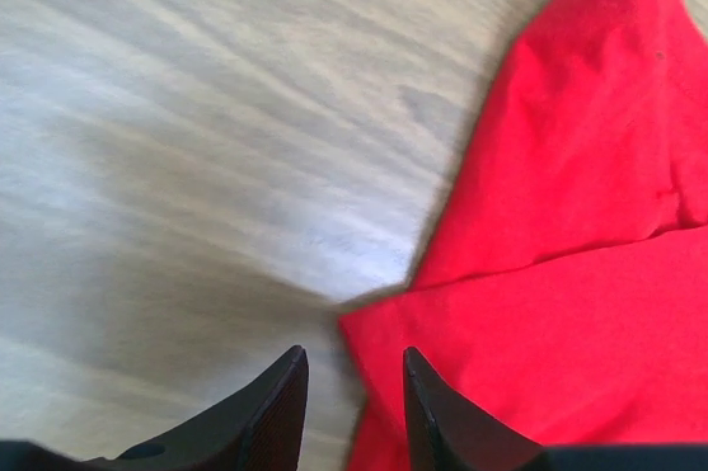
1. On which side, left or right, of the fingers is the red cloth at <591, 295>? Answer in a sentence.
I'm going with right.
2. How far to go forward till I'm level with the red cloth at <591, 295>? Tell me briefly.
About 5.0 centimeters.
